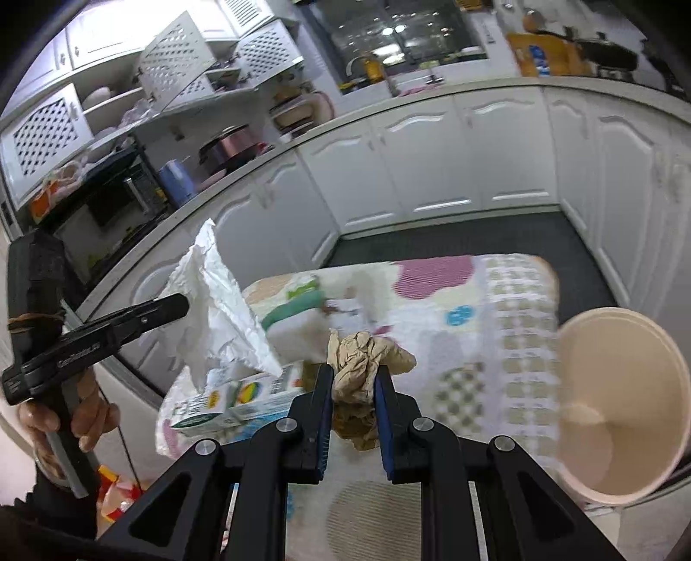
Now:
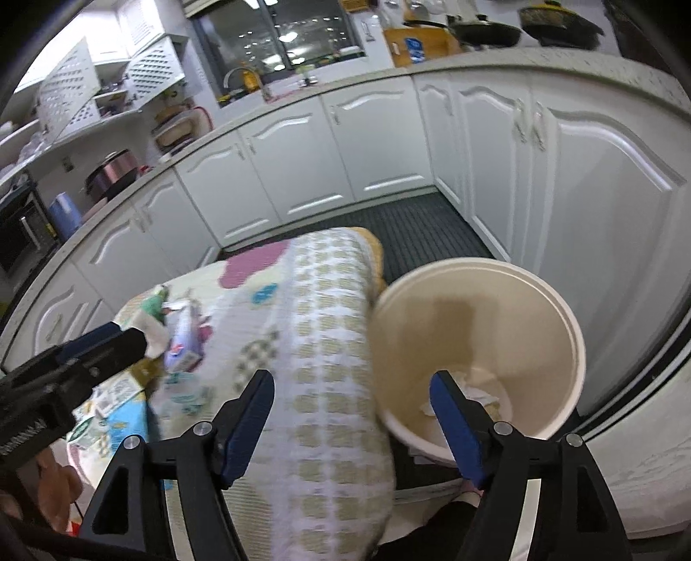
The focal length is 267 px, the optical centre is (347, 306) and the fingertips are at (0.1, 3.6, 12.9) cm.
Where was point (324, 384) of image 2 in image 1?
[534, 427]
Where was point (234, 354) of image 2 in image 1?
[430, 379]
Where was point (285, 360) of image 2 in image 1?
[493, 397]
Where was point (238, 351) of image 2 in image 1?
[435, 377]
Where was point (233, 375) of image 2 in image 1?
[433, 404]
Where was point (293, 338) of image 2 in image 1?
[500, 373]
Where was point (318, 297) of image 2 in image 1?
[524, 334]
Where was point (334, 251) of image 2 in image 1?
[530, 284]
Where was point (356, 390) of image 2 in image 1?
[557, 434]
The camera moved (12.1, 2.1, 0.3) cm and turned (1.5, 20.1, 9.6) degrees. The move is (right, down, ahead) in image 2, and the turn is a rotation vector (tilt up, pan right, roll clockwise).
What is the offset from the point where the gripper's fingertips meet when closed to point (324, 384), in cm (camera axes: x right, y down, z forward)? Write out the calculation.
Same point in image 1: (534, 427)
Lens distortion: too large to triangulate
Depth by eye: about 20.3 cm
Right of the camera: about -1.8 cm
Down from the camera: about 6.1 cm
Offset = (right, down, depth) - fingertips = (-1.8, 6.1, 20.3) - (0.1, 3.6, 12.9) = (-1.9, 2.5, 7.4) cm
Would closing now pinch that exact spot? no
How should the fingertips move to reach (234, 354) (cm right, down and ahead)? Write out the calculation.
Same point in image 1: (430, 379)
Lens distortion: too large to triangulate
Depth by eye: about 25.6 cm
Right of the camera: about -11.7 cm
Down from the camera: about 5.0 cm
Offset = (right, down, depth) - fingertips = (-11.7, 5.0, 25.6) - (0.1, 3.6, 12.9) = (-11.8, 1.4, 12.7) cm
Would closing now pinch that exact spot? no
